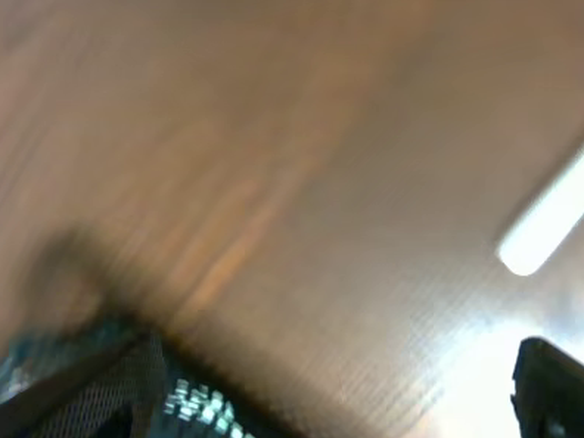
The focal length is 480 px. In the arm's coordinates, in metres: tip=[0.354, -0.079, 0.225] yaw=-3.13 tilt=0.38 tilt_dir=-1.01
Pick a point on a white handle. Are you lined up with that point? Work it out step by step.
White handle: pixel (540, 229)
Spot straight below the gripper: (407, 210)
Error right in the picture ~ 0.086 m
Error up in the picture ~ -0.009 m
Picture right, in the arm's axes = (cos(yaw), sin(yaw)) = (cos(-3.13), sin(-3.13)) = (-1.000, -0.012)
Picture up, in the arm's axes = (-sin(yaw), cos(yaw)) = (0.012, -1.000)
Move = error right * picture right + error up * picture up = 0.086 * (-1.000, -0.012) + (-0.009) * (0.012, -1.000) = (-0.086, 0.008) m
New position = tip + move = (0.354, -0.079) + (-0.086, 0.008) = (0.268, -0.071) m
Length of the move = sqrt((-0.086)**2 + 0.008**2) = 0.086 m
Lined up (within 0.02 m)? 0.086 >= 0.02, so no
